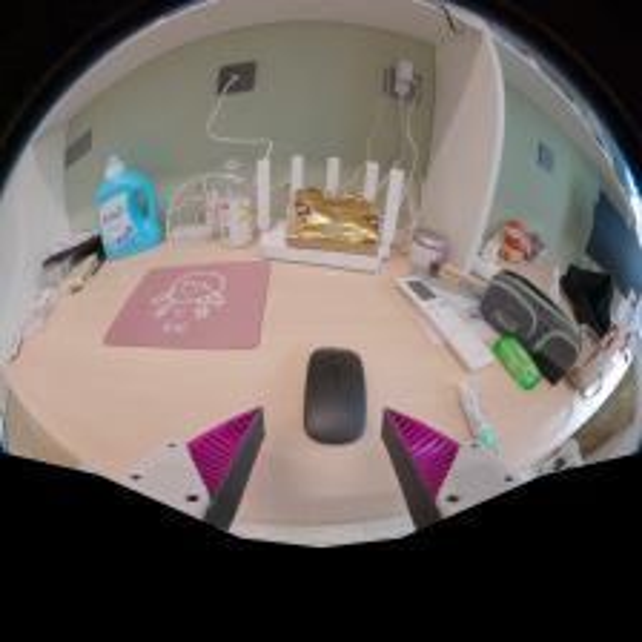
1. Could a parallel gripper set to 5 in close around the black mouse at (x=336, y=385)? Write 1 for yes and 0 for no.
1
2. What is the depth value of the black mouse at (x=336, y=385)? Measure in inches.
around 9.1 in
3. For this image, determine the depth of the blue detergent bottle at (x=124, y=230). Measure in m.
around 0.430 m
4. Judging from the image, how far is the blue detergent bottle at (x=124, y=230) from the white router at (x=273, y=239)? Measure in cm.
around 39.2 cm
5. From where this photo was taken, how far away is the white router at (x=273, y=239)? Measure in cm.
around 44.5 cm
